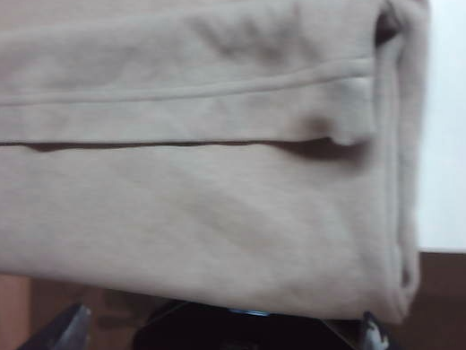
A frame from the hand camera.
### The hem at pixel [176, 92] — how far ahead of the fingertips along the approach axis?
~110 mm

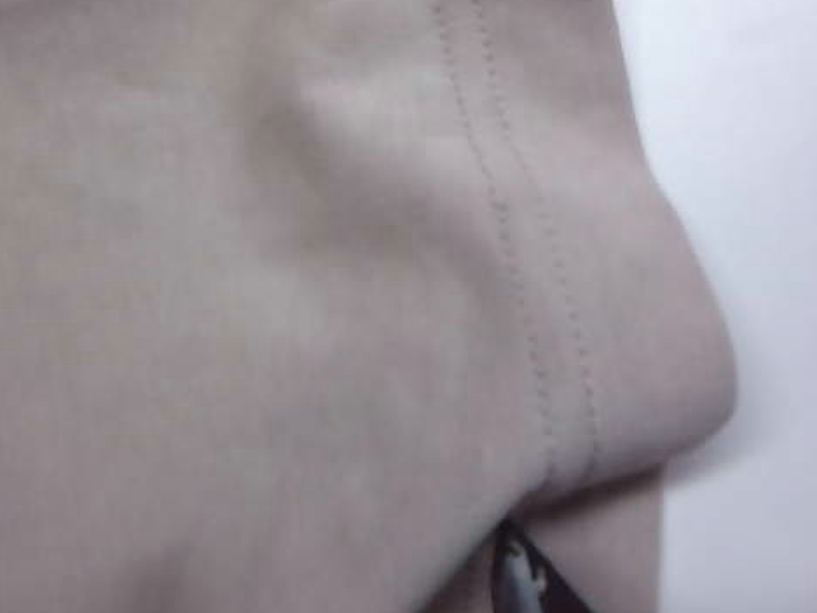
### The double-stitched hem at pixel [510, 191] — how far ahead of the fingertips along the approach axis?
~45 mm

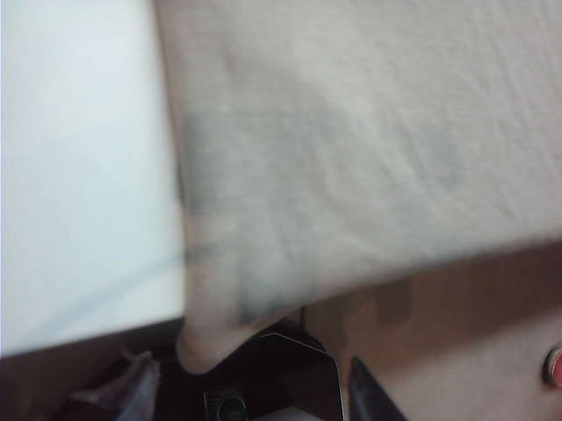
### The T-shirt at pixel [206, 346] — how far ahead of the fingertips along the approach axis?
~12 mm

